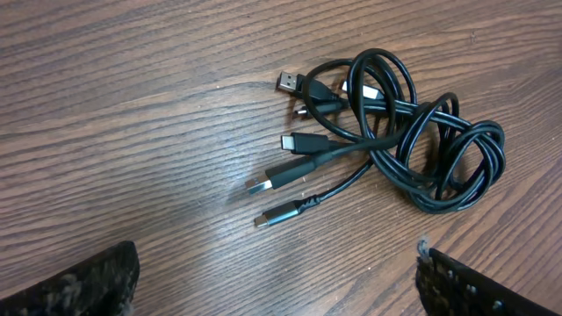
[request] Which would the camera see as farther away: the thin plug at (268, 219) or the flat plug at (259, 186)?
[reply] The thin plug
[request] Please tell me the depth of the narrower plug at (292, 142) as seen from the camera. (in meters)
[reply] ~0.153 m
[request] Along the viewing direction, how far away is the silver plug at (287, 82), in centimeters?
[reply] ~20.5 cm
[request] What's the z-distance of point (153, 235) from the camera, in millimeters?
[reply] ~169 mm
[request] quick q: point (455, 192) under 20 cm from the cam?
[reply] No
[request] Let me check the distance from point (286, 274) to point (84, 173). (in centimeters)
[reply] ~13.8 cm
